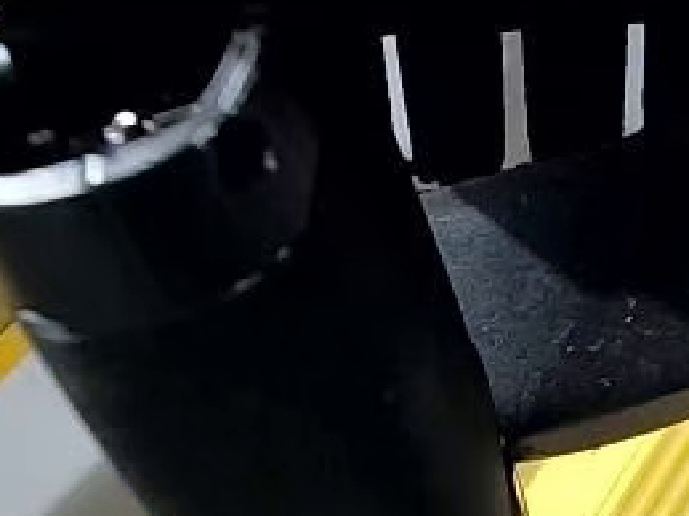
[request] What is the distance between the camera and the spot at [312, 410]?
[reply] About 6.6 cm.
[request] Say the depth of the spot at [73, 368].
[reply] About 6.7 cm.
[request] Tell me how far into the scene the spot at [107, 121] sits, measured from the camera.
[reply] About 6.5 cm.
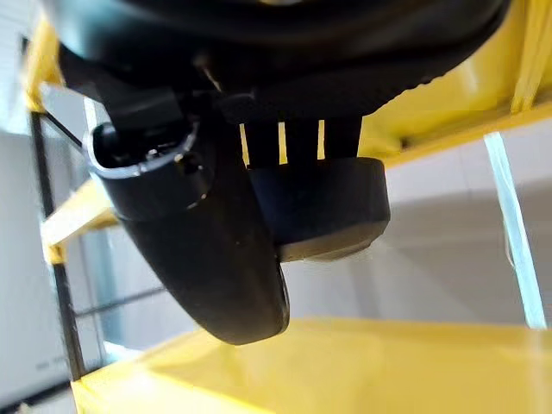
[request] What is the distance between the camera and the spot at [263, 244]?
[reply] About 7.3 cm.
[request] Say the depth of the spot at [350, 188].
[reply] About 8.8 cm.
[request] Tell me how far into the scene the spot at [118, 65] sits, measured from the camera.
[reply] About 5.0 cm.
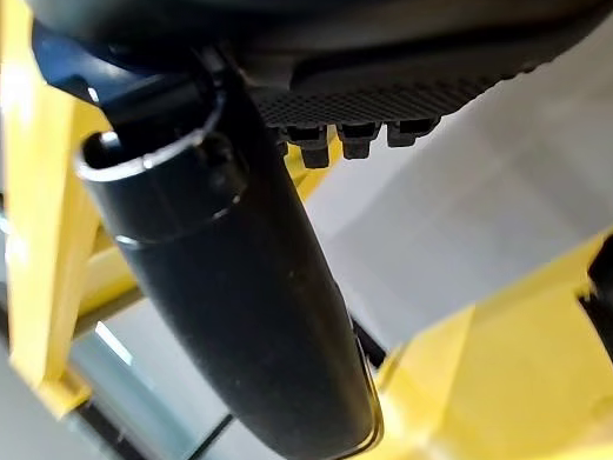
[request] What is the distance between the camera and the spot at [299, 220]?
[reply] About 6.7 cm.
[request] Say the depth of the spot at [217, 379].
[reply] About 7.1 cm.
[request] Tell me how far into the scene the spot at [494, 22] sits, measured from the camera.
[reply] About 5.0 cm.
